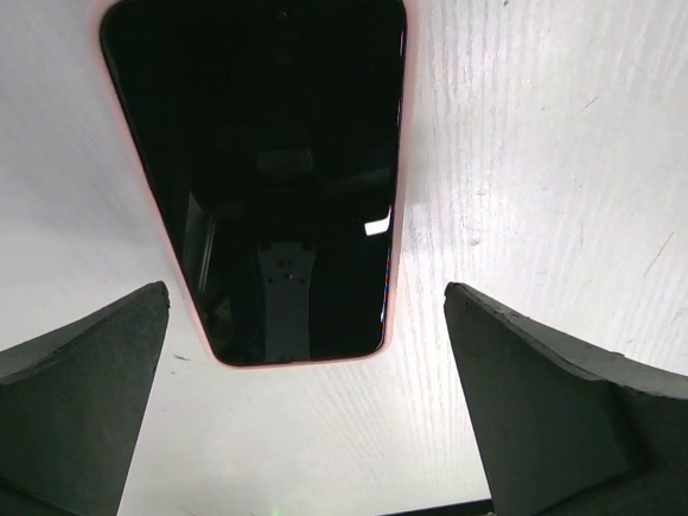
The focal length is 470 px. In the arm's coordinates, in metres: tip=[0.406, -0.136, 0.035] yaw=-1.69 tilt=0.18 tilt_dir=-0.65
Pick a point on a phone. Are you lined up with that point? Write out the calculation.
Phone: pixel (259, 71)
Where the gripper would land: (303, 265)
Gap right in the picture ~ -0.010 m
Gap up in the picture ~ 0.068 m
Picture right, in the arm's axes = (cos(yaw), sin(yaw)) = (cos(-1.69), sin(-1.69)) = (-0.119, -0.993)
Picture up, in the arm's axes = (-sin(yaw), cos(yaw)) = (0.993, -0.119)
Move = gap right * picture right + gap up * picture up = -0.010 * (-0.119, -0.993) + 0.068 * (0.993, -0.119) = (0.069, 0.002) m
Goal = tip + move = (0.406, -0.136) + (0.069, 0.002) = (0.475, -0.134) m
Distance to move = sqrt(0.069**2 + 0.002**2) = 0.069 m
Lined up (within 0.02 m)? 0.069 >= 0.02, so no
